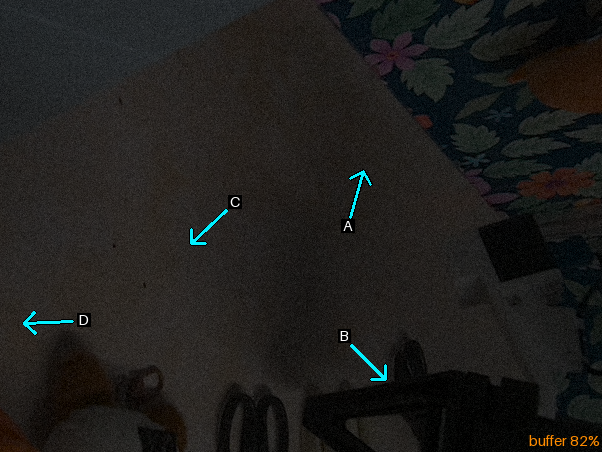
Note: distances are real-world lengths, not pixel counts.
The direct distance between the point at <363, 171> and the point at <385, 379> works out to 6.5 inches.
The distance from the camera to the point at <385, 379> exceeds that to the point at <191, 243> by 7.2 inches.
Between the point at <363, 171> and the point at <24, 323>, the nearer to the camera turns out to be the point at <24, 323>.
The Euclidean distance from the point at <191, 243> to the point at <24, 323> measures 4.4 inches.
